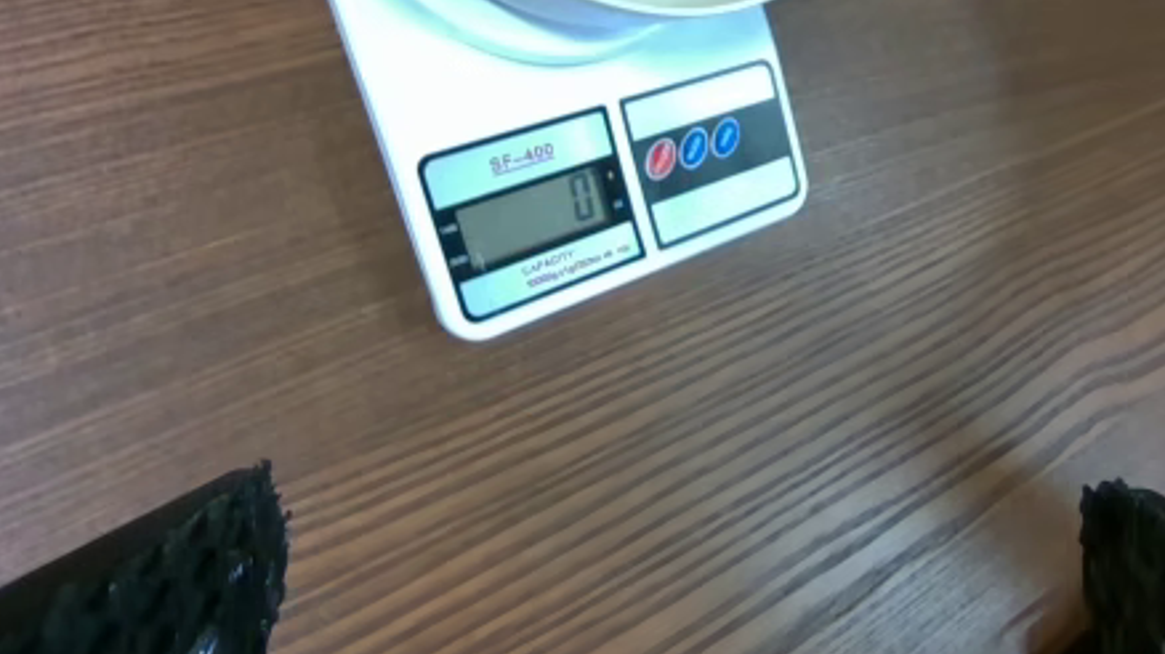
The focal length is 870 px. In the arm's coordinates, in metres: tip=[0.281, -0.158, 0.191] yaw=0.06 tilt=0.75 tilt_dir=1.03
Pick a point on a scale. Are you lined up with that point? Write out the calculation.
Scale: at (591, 152)
Where the gripper would land, going straight down: (402, 399)
Error right in the picture: about 0.054 m
Error up in the picture: about 0.083 m
Picture right, in the arm's axes = (cos(yaw), sin(yaw)) = (cos(0.06), sin(0.06)) = (0.998, 0.060)
Picture up, in the arm's axes = (-sin(yaw), cos(yaw)) = (-0.060, 0.998)
Move = error right * picture right + error up * picture up = 0.054 * (0.998, 0.060) + 0.083 * (-0.060, 0.998) = (0.049, 0.086) m
Target = tip + move = (0.281, -0.158) + (0.049, 0.086) = (0.330, -0.072) m
Distance to move = sqrt(0.049^2 + 0.086^2) = 0.099 m
Lined up (within 0.02 m)? 0.099 >= 0.02, so no
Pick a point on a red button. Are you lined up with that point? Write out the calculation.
Red button: at (663, 152)
Where the gripper would land, going straight down: (402, 399)
Error right in the picture: about 0.081 m
Error up in the picture: about 0.086 m
Picture right, in the arm's axes = (cos(yaw), sin(yaw)) = (cos(0.06), sin(0.06)) = (0.998, 0.060)
Picture up, in the arm's axes = (-sin(yaw), cos(yaw)) = (-0.060, 0.998)
Move = error right * picture right + error up * picture up = 0.081 * (0.998, 0.060) + 0.086 * (-0.060, 0.998) = (0.076, 0.091) m
Target = tip + move = (0.281, -0.158) + (0.076, 0.091) = (0.357, -0.067) m
Distance to move = sqrt(0.076^2 + 0.091^2) = 0.119 m
Lined up (within 0.02 m)? 0.119 >= 0.02, so no
